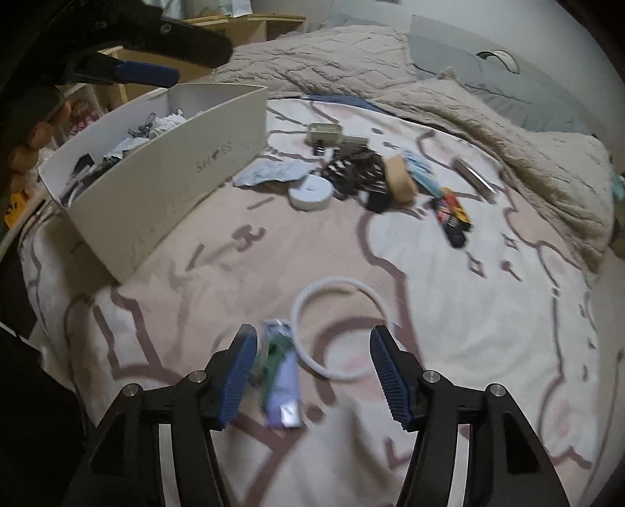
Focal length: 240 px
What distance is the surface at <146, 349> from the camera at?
about 155 millimetres
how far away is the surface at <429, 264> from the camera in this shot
about 224 millimetres
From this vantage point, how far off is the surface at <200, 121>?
about 204 millimetres
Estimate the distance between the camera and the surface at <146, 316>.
about 174 millimetres
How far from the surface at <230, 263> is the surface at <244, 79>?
about 545 millimetres
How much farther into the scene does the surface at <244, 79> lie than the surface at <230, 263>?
about 239 millimetres
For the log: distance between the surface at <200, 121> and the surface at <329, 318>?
about 240 millimetres
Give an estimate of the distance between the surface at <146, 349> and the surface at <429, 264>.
about 272 millimetres
